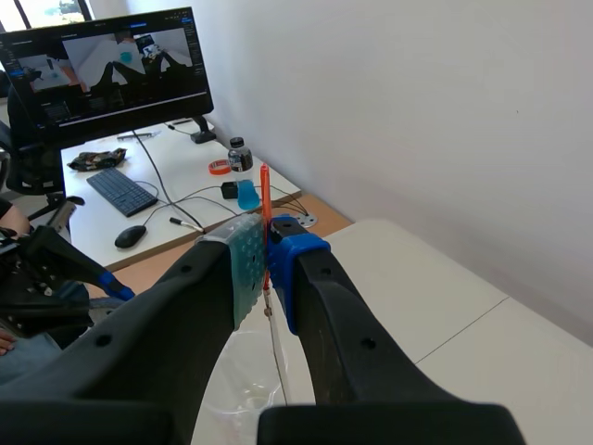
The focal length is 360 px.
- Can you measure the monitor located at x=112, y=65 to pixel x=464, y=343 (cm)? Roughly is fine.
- About 134 centimeters
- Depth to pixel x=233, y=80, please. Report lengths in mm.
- About 1413 millimeters
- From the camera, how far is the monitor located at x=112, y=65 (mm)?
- About 1224 millimeters
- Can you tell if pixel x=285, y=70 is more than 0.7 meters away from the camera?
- Yes
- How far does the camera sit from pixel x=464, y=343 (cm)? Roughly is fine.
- About 46 centimeters
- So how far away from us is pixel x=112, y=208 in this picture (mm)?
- About 1232 millimeters
